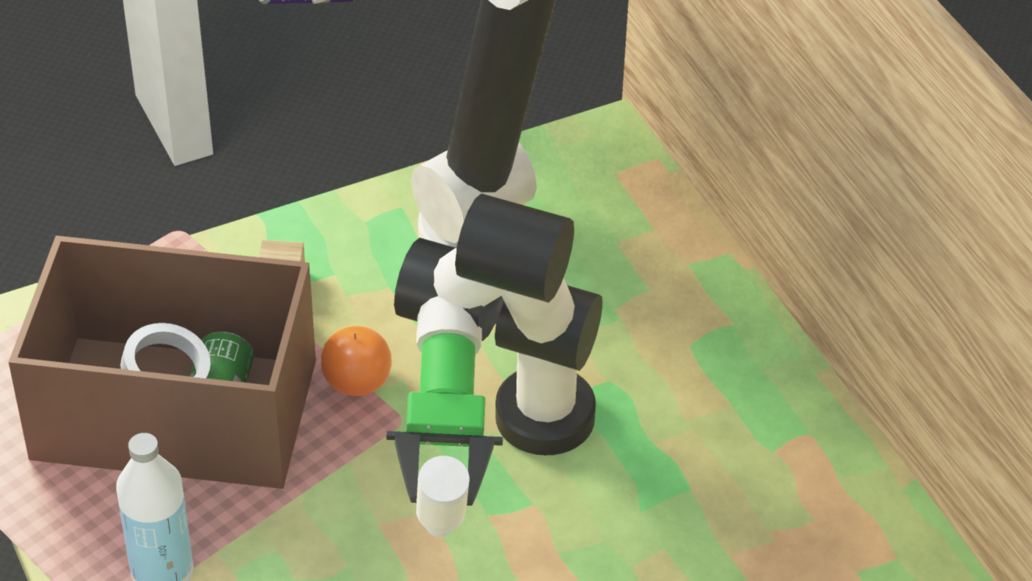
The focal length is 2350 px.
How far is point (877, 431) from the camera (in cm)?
277.6
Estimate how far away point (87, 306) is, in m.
2.808
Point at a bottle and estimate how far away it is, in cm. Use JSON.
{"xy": [153, 515], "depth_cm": 249.1}
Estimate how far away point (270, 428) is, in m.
2.625
